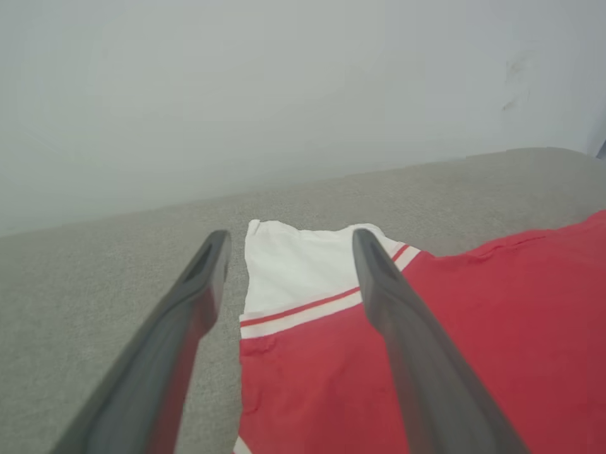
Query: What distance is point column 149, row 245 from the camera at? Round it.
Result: 13 in
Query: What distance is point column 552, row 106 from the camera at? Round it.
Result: 30 in
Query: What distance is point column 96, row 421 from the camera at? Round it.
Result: 2 in
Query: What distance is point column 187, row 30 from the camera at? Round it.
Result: 17 in
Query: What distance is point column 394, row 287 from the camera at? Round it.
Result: 3 in
